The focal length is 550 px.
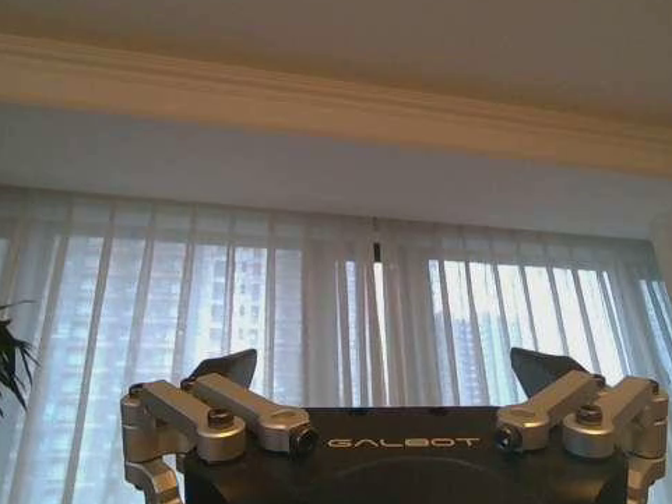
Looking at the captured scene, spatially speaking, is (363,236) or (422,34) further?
(363,236)

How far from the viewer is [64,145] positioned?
6.852ft

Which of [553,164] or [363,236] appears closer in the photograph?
[553,164]

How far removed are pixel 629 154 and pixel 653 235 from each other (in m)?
0.67

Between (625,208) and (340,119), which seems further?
(625,208)

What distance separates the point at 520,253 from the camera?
3.16 meters

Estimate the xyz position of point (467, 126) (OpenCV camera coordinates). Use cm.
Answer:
(52.9, -50.8, 217.7)

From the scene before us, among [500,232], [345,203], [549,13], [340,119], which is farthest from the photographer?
[500,232]

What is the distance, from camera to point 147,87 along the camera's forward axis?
193.6 centimetres

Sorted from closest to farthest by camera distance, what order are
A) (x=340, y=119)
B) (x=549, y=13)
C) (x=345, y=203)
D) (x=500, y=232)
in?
1. (x=549, y=13)
2. (x=340, y=119)
3. (x=345, y=203)
4. (x=500, y=232)

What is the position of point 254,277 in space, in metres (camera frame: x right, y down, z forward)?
(-0.392, 0.119, 2.715)

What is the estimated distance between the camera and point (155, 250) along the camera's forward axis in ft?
8.70

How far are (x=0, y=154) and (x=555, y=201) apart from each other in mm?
2380

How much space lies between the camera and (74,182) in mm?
2382

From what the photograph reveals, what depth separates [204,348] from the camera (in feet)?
8.26

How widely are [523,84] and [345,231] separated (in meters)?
1.21

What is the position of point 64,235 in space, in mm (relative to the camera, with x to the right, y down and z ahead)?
(-1253, -81, 2587)

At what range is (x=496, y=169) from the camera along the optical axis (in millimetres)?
2267

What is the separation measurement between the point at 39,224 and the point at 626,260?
10.640 feet

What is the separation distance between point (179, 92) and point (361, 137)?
67.4 centimetres

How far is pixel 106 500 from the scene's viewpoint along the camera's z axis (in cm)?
222.2

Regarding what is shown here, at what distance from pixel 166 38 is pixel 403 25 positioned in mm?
809

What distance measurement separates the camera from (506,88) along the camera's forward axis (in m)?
2.13
